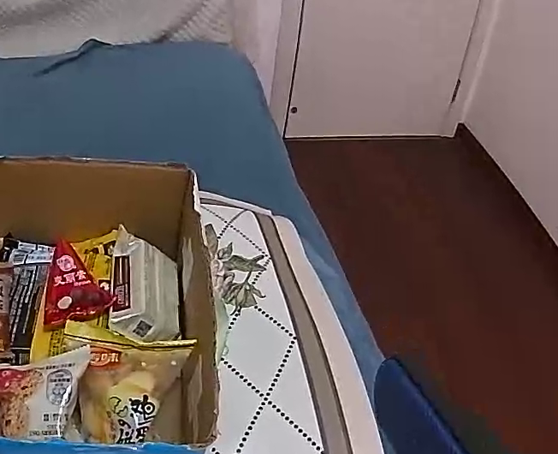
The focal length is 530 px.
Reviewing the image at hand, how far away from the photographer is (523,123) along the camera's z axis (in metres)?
1.86

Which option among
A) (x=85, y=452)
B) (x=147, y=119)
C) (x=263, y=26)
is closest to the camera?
(x=85, y=452)

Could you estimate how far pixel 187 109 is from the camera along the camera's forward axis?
3.890 feet

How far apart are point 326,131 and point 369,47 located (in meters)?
0.39

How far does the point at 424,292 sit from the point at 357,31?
2.969ft

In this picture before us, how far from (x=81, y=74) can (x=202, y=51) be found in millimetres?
358

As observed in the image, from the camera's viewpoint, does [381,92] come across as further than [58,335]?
Yes

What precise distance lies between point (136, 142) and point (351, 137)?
1223mm

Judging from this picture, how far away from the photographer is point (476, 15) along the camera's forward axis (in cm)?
184.4

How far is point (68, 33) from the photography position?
1336 mm

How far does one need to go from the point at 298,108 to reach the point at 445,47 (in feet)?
2.13

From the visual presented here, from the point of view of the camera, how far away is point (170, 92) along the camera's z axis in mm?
1232

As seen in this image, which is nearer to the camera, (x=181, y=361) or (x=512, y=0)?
(x=181, y=361)

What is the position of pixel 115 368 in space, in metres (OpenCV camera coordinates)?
(-0.089, 0.080, 0.275)

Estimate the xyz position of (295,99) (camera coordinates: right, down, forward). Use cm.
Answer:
(7.0, -46.1, 188.7)

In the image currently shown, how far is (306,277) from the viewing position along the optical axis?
51.3cm

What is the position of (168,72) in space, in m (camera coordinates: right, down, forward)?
(-0.283, -0.407, 1.315)

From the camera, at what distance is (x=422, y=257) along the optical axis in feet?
5.48

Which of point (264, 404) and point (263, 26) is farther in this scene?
point (263, 26)

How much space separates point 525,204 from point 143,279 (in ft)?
6.40

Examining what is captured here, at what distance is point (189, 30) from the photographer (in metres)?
1.45

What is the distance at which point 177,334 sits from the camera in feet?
1.05

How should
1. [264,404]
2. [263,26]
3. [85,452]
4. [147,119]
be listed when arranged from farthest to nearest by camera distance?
[263,26]
[147,119]
[264,404]
[85,452]
